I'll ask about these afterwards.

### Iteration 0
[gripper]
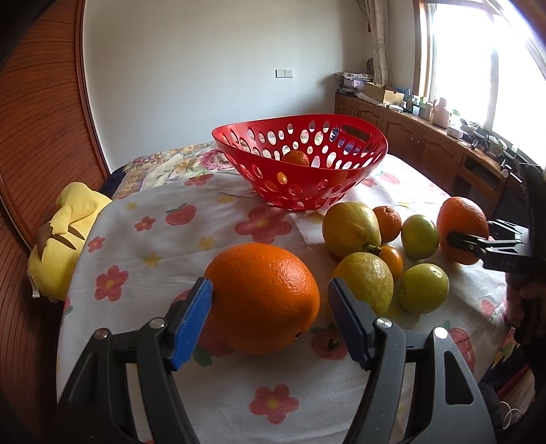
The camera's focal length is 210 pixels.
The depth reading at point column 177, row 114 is 1.7 metres.
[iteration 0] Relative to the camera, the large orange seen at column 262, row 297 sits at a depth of 0.1 metres.

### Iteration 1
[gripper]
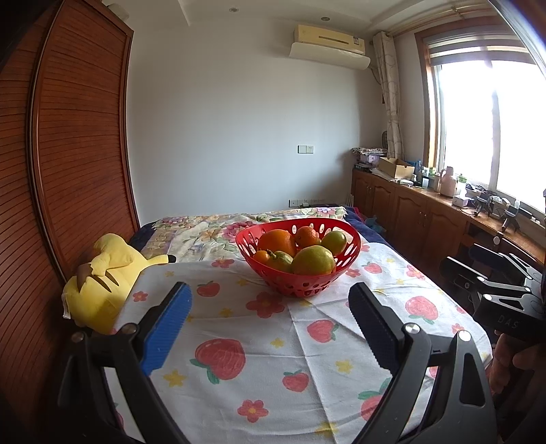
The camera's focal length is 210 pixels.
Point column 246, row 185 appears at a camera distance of 2.2 metres.
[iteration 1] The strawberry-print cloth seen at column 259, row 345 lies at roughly 0.3 metres from the camera.
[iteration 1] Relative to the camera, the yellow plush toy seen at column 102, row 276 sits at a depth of 0.5 metres.
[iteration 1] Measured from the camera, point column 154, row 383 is 0.2 metres away.
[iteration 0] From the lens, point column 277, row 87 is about 1.7 metres away.
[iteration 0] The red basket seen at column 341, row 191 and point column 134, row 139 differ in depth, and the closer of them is the red basket seen at column 341, row 191.
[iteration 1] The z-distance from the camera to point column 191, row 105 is 1.7 metres.
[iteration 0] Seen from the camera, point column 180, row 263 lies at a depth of 0.2 metres.
